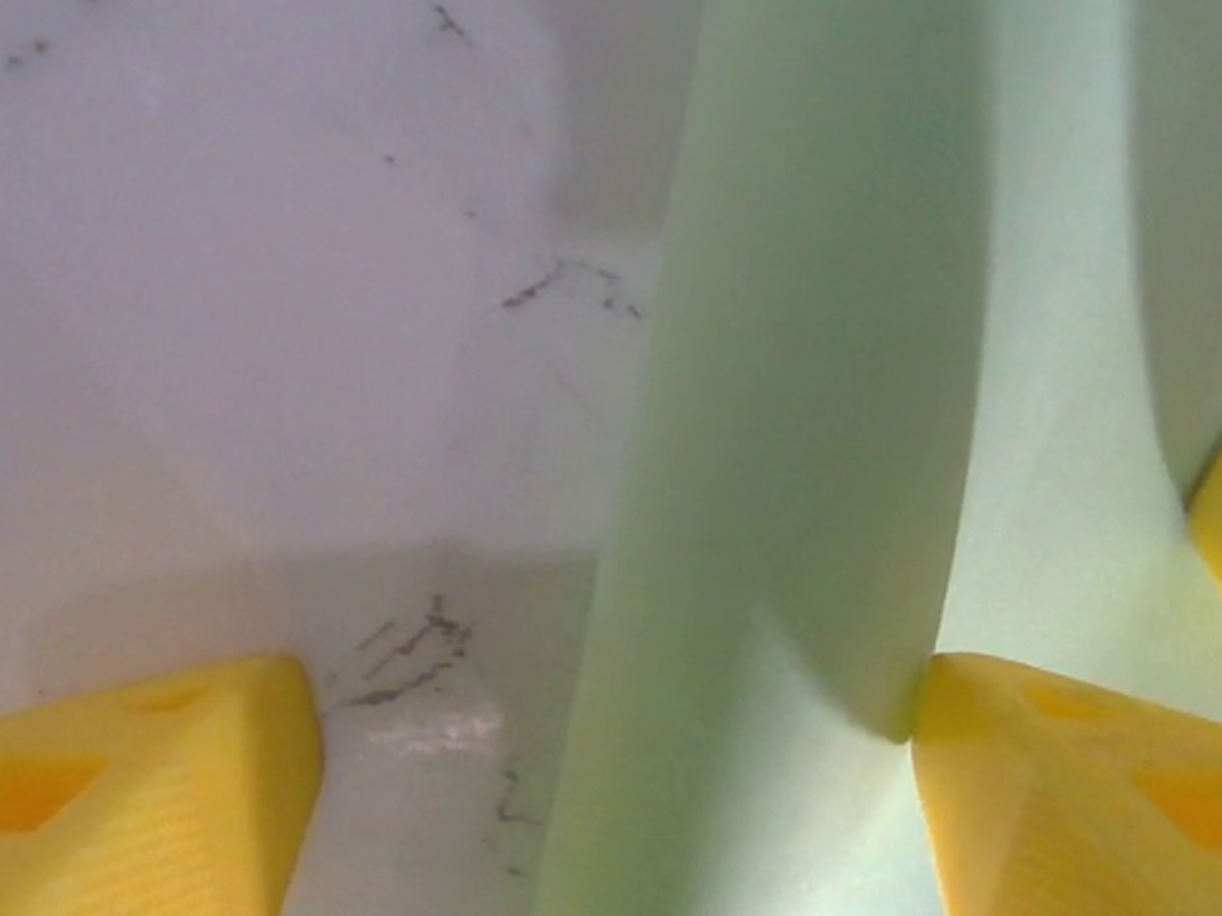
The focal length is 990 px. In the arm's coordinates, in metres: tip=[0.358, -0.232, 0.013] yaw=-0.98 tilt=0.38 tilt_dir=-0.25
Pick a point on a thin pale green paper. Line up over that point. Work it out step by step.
Thin pale green paper: at (1042, 171)
Where the gripper would land: (603, 684)
Offset right in the image ≈ 0.044 m
Offset up in the image ≈ 0.049 m
Image right, in the arm's axes = (cos(yaw), sin(yaw)) = (cos(-0.98), sin(-0.98)) = (0.557, -0.830)
Image up, in the arm's axes = (-sin(yaw), cos(yaw)) = (0.830, 0.557)
Move = offset right × image right + offset up × image up = 0.044 × (0.557, -0.830) + 0.049 × (0.830, 0.557) = (0.065, -0.009) m
Target = tip + move = (0.358, -0.232) + (0.065, -0.009) = (0.423, -0.241) m
Distance to move = √(0.065² + (-0.009)²) = 0.066 m
Lined up to begin with (within 0.02 m)? 0.066 ≥ 0.02, so no
